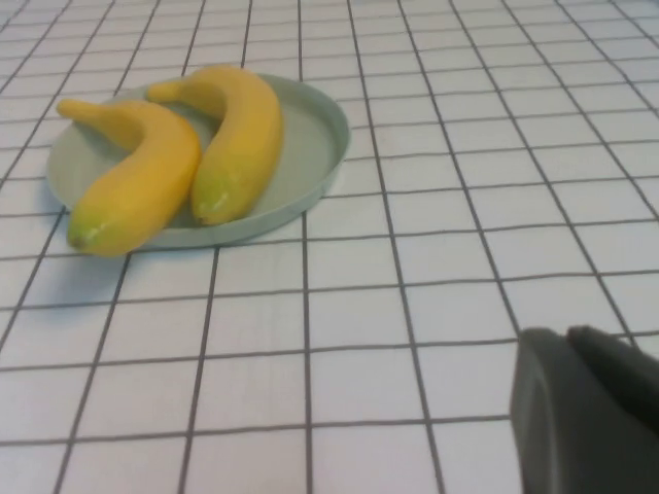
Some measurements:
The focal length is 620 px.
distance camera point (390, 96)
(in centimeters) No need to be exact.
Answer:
Estimated at 49 cm.
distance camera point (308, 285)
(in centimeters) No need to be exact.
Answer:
Estimated at 33 cm.
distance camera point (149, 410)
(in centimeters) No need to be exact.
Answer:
Estimated at 28 cm.
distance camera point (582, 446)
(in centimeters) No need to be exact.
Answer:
Estimated at 7 cm.
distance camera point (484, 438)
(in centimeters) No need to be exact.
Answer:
Estimated at 26 cm.
